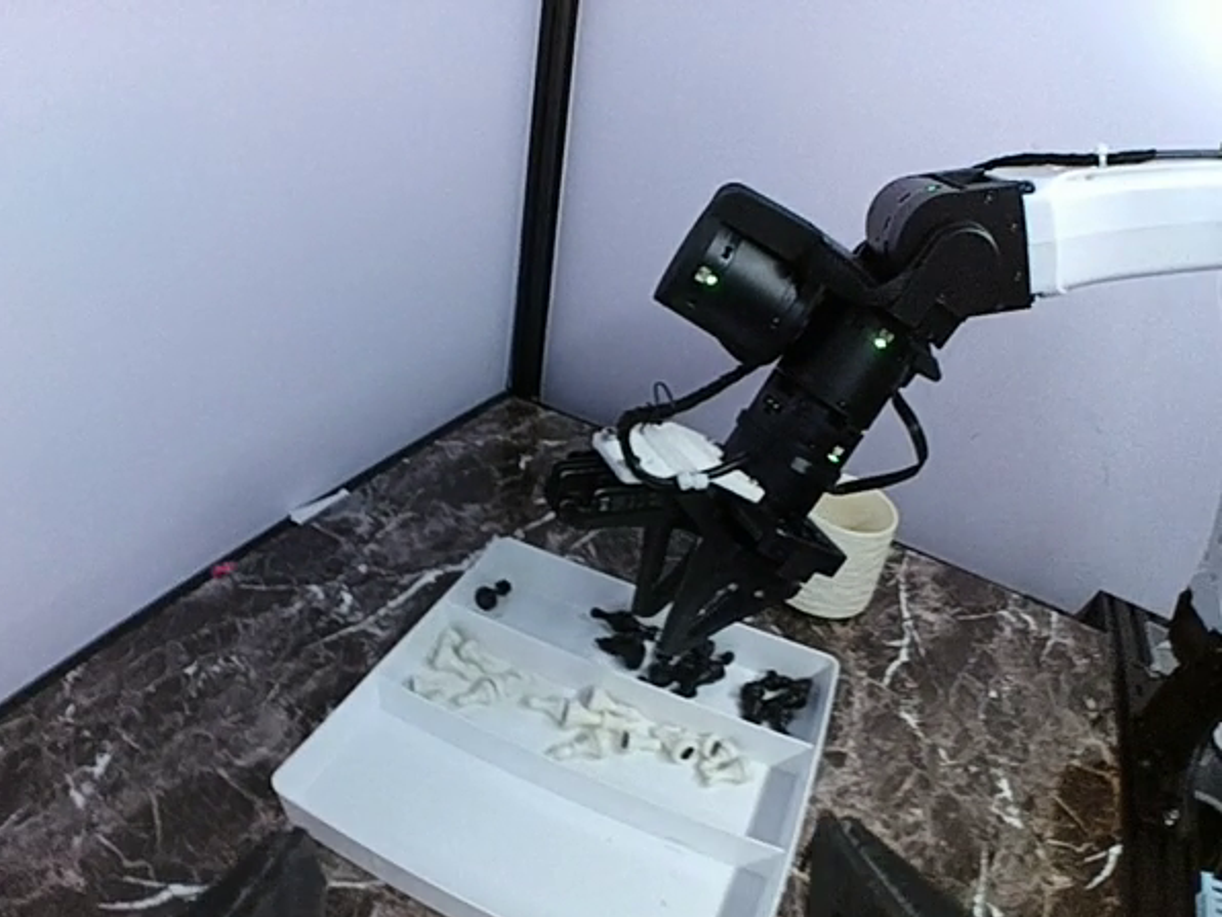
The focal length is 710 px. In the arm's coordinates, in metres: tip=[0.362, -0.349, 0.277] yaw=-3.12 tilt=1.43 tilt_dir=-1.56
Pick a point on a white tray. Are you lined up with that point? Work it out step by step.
White tray: pixel (614, 870)
Where the gripper would land if lowered vertically: below the image
Offset right in the image: about 0.053 m
Offset up in the image: about 0.136 m
Image right, in the arm's axes = (cos(yaw), sin(yaw)) = (cos(-3.12), sin(-3.12)) = (-1.000, -0.022)
Image up, in the arm's axes = (-sin(yaw), cos(yaw)) = (0.022, -1.000)
Move = offset right * image right + offset up * image up = 0.053 * (-1.000, -0.022) + 0.136 * (0.022, -1.000) = (-0.050, -0.137) m
Target = tip + move = (0.362, -0.349) + (-0.050, -0.137) = (0.312, -0.486) m
Length of the move = sqrt((-0.050)^2 + (-0.137)^2) = 0.146 m
Lined up (within 0.02 m)? 0.146 >= 0.02, so no
